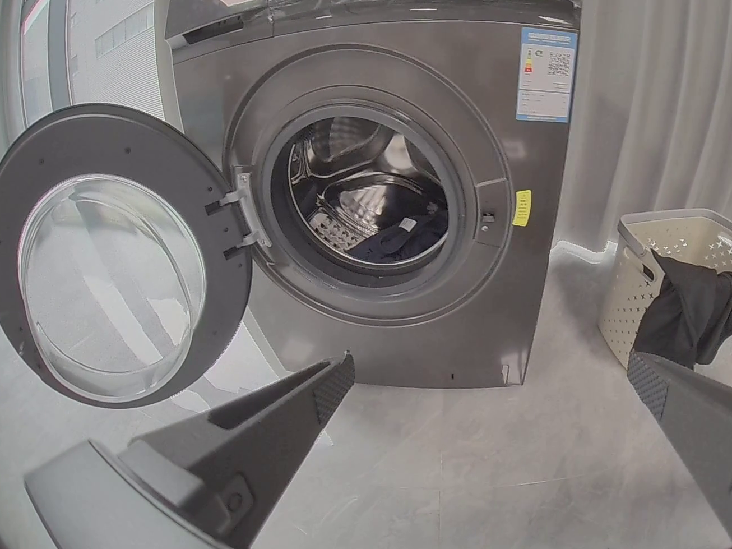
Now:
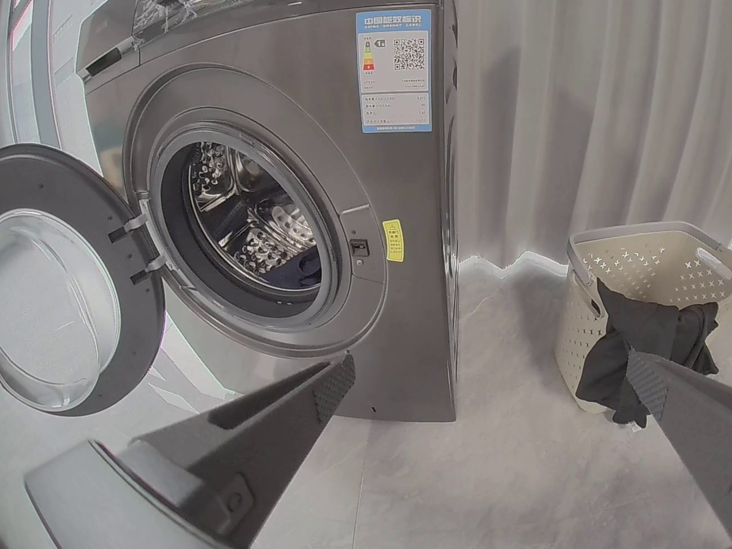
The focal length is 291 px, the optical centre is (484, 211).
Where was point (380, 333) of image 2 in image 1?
[486, 294]
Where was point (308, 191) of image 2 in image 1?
[452, 165]
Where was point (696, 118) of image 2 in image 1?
[713, 121]
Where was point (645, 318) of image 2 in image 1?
[694, 277]
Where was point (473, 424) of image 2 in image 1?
[537, 388]
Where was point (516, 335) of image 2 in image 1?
[562, 312]
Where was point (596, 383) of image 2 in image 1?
[653, 335]
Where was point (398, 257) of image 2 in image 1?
[523, 222]
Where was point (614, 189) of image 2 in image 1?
[642, 183]
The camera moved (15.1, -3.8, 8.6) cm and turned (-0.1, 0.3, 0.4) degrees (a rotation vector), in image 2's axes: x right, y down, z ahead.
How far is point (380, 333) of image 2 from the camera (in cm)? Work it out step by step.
In image 1: (486, 294)
Lens distortion: too large to triangulate
Depth by eye ~ 38.6 cm
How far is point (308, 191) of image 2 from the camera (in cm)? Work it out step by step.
In image 1: (452, 165)
Lens distortion: too large to triangulate
Depth by eye ~ 29.4 cm
